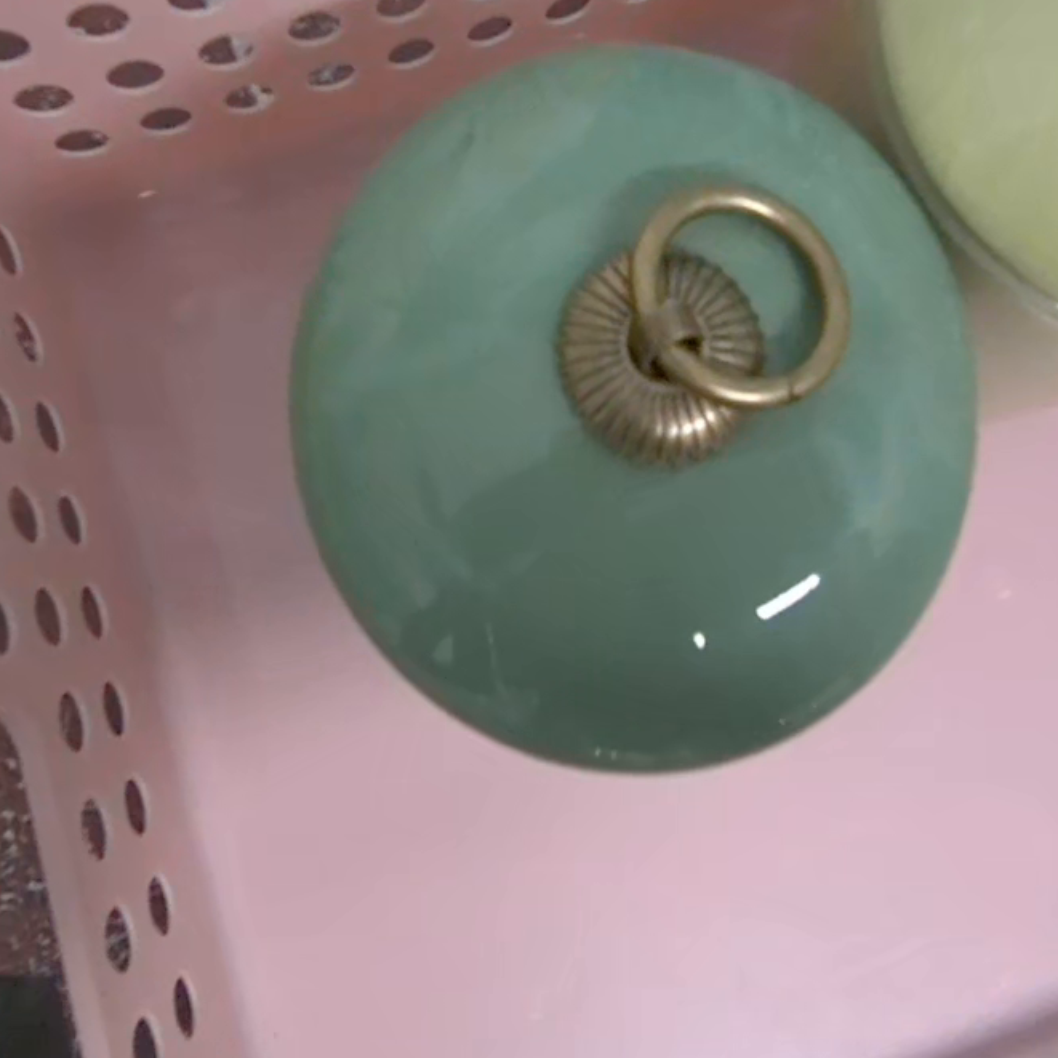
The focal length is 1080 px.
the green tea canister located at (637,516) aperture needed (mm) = 78
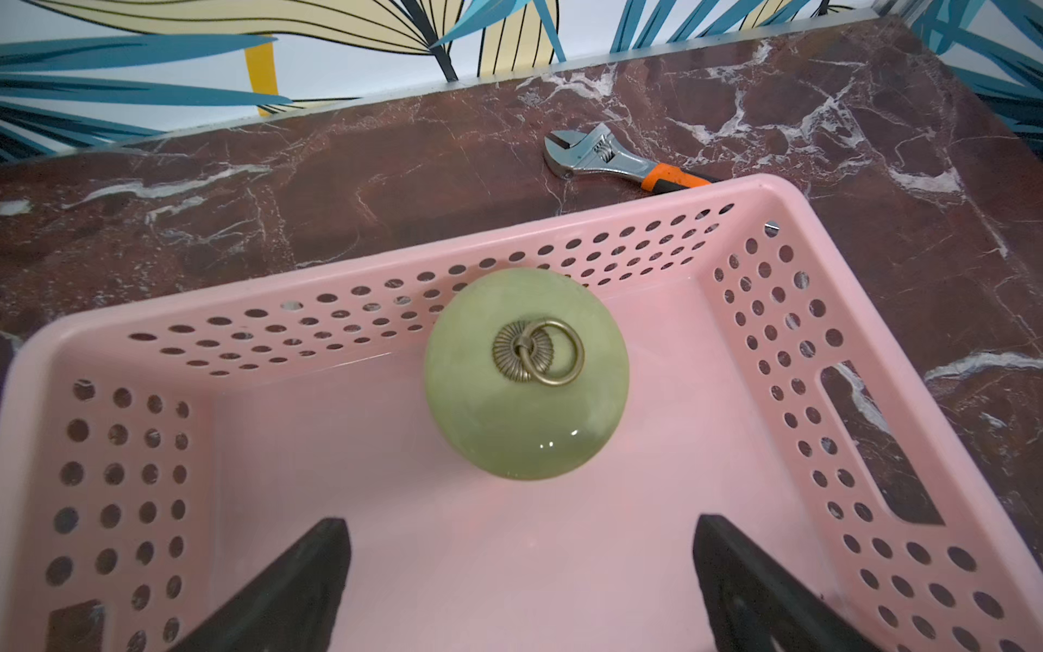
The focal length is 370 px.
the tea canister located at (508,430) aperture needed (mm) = 77
